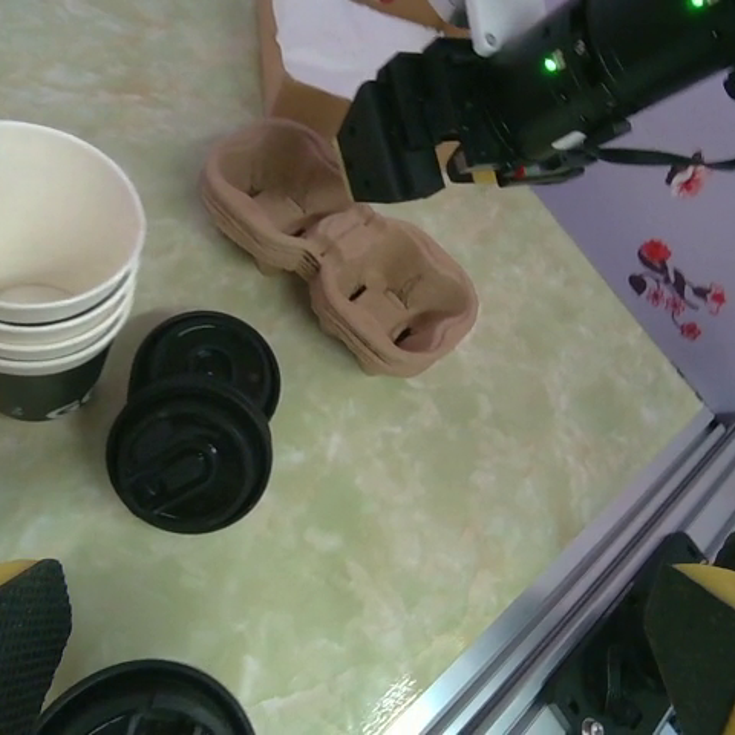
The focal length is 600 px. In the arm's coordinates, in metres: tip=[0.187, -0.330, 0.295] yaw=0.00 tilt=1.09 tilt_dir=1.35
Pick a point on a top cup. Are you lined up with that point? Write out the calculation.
Top cup: at (6, 213)
Where the gripper would land if lowered vertically: (150, 667)
Gap right in the picture: about -0.104 m
Gap up in the picture: about 0.160 m
Picture right, in the arm's axes = (cos(yaw), sin(yaw)) = (cos(0.00), sin(0.00)) = (1.000, 0.000)
Picture up, in the arm's axes = (-sin(yaw), cos(yaw)) = (0.000, 1.000)
Move = gap right * picture right + gap up * picture up = -0.104 * (1.000, 0.000) + 0.160 * (0.000, 1.000) = (-0.104, 0.160) m
Target = tip + move = (0.187, -0.330) + (-0.104, 0.160) = (0.083, -0.170) m
Distance to move = sqrt((-0.104)^2 + 0.160^2) = 0.191 m
Lined up (within 0.02 m)? 0.191 >= 0.02, so no
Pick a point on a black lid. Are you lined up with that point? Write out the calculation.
Black lid: at (215, 345)
Where the gripper would land if lowered vertically: (150, 667)
Gap right in the picture: about 0.001 m
Gap up in the picture: about 0.170 m
Picture right, in the arm's axes = (cos(yaw), sin(yaw)) = (cos(0.00), sin(0.00)) = (1.000, 0.000)
Picture up, in the arm's axes = (-sin(yaw), cos(yaw)) = (0.000, 1.000)
Move = gap right * picture right + gap up * picture up = 0.001 * (1.000, 0.000) + 0.170 * (0.000, 1.000) = (0.001, 0.170) m
Target = tip + move = (0.187, -0.330) + (0.001, 0.170) = (0.188, -0.160) m
Distance to move = sqrt(0.001^2 + 0.170^2) = 0.170 m
Lined up (within 0.02 m)? 0.170 >= 0.02, so no
